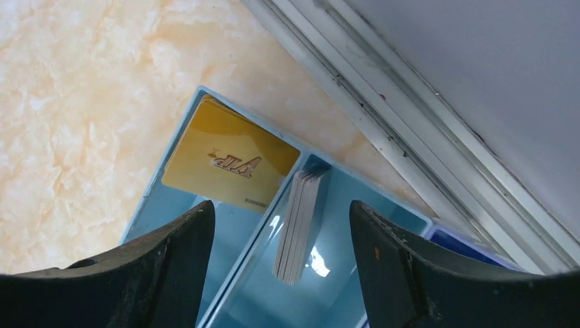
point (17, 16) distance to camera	27cm
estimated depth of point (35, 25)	27cm
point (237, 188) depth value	19cm
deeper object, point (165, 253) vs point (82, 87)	Point (82, 87)
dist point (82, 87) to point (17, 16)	9cm
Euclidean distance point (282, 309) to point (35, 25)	34cm
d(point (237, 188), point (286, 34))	14cm
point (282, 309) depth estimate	25cm
